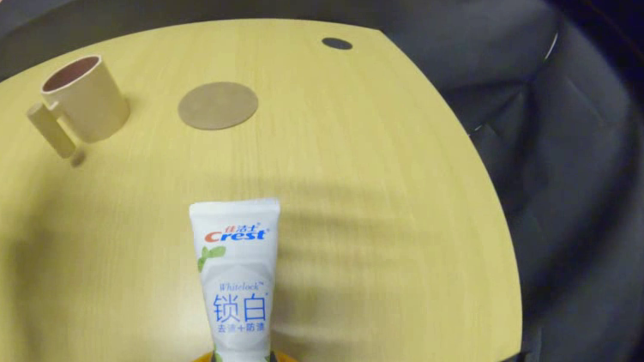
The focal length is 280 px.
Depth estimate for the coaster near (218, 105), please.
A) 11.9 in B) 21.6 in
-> A
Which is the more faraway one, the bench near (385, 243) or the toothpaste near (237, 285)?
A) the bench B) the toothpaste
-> A
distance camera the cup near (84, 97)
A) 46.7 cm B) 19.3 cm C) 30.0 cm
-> B
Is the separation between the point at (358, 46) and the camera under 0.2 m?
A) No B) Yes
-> A
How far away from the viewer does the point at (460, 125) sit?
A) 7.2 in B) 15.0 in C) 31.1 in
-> B
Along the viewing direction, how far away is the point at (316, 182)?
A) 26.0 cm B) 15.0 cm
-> A
